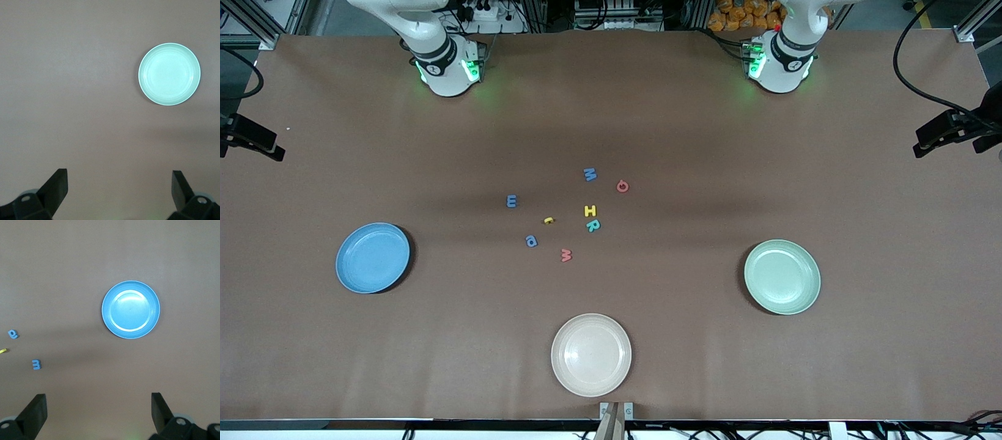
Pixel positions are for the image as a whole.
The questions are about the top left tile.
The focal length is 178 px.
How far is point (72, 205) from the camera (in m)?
0.700
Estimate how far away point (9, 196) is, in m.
0.708
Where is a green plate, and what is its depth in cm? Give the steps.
Position in the image: (170, 74)
Endpoints: (146, 97), (192, 51)
Size in the image = √((192 - 146)² + (97 - 51)²) = 65 px
Actual size ≈ 20.2 cm
Distance from the camera = focal length × actual size / size in the image = 178 × 20.2 / 65 = 55.3 cm
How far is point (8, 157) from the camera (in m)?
0.680
